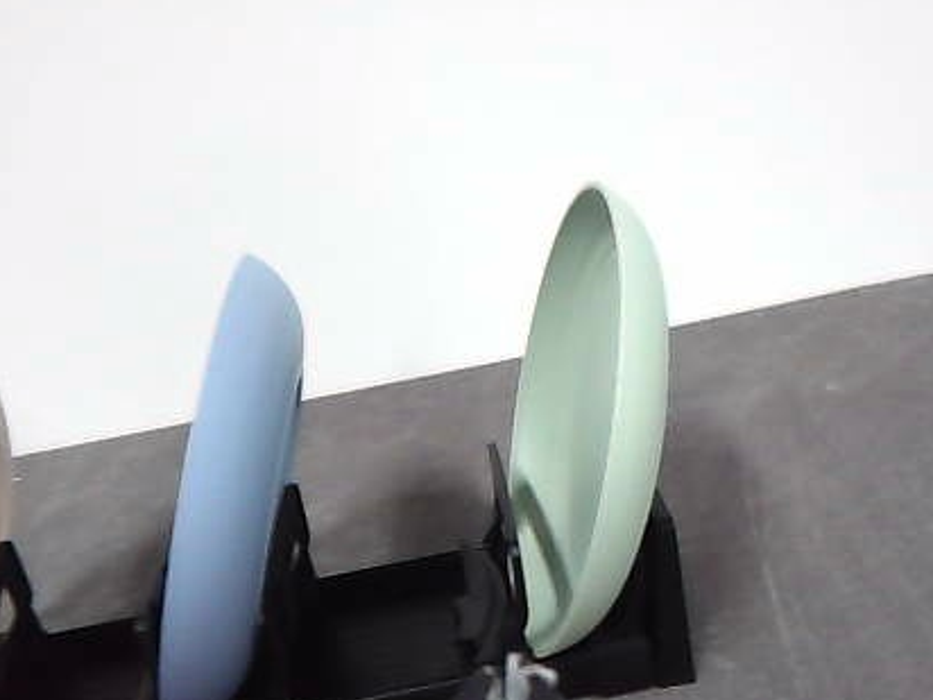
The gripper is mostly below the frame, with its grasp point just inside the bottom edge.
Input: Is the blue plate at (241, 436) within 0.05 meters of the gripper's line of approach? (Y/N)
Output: N.
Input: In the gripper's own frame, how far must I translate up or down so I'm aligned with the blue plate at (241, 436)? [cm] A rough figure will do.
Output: Down: 3 centimeters.
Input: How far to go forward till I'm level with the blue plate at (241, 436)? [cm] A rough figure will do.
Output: ~21 centimeters.
